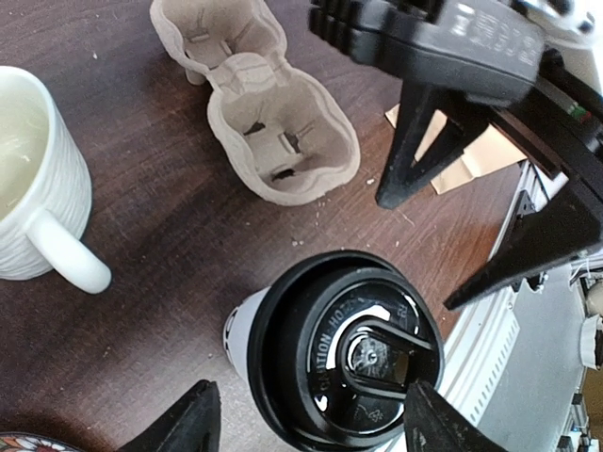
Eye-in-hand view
(1) Checking: how far is point column 121, row 373 from my camera right now?
Solution: 163 millimeters
(2) Give the depth of point column 308, row 311 relative to the camera.
Solution: 104 millimeters
(3) Is point column 183, row 281 farther from the camera than point column 77, row 234, or is it the other way around?
Solution: point column 183, row 281
